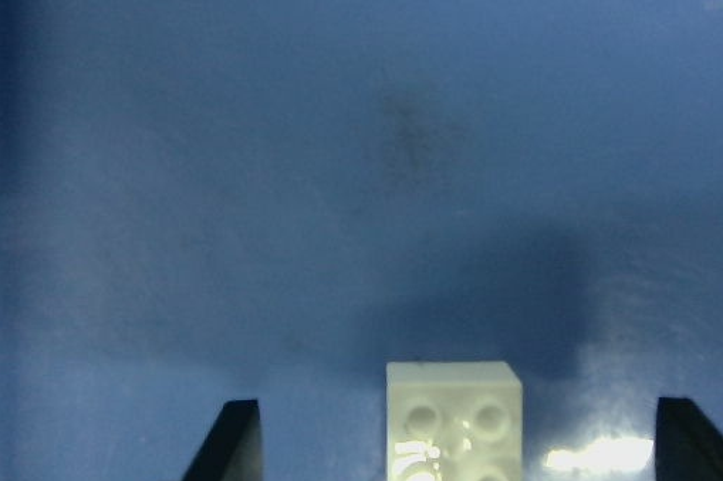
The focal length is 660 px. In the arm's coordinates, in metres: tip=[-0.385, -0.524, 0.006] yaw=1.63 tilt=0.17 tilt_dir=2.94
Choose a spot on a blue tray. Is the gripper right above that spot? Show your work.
Blue tray: pixel (316, 109)
Going straight down, the gripper lands at: (460, 408)
Offset right in the picture ≈ -0.036 m
Offset up in the picture ≈ 0.076 m
Picture right, in the arm's axes = (cos(yaw), sin(yaw)) = (cos(1.63), sin(1.63)) = (-0.059, 0.998)
Picture up, in the arm's axes = (-sin(yaw), cos(yaw)) = (-0.998, -0.059)
Move = offset right * picture right + offset up * picture up = -0.036 * (-0.059, 0.998) + 0.076 * (-0.998, -0.059) = (-0.074, -0.040) m
Target = tip + move = (-0.385, -0.524) + (-0.074, -0.040) = (-0.459, -0.564) m
Length of the move = sqrt((-0.074)^2 + (-0.040)^2) = 0.084 m
Lined up (within 0.02 m)? 0.084 >= 0.02, so no
